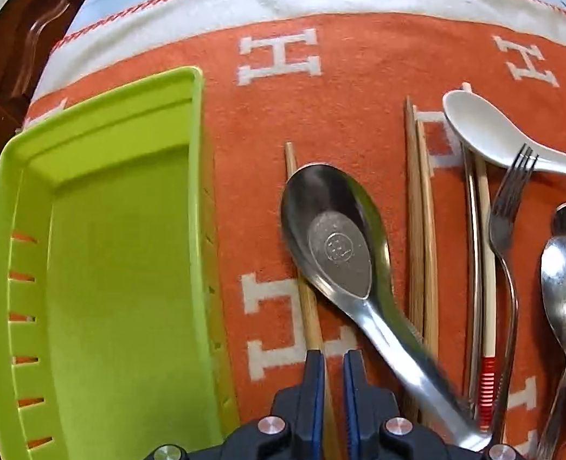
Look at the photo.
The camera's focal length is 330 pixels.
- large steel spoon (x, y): (338, 246)
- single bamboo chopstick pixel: (310, 322)
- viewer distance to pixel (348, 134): 15.3 cm.
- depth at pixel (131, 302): 13.6 cm.
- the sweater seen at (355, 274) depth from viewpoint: Not found.
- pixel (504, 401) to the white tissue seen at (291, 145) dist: Can't see any white tissue.
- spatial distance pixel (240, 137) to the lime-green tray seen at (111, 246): 7.9 cm.
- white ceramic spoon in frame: Yes.
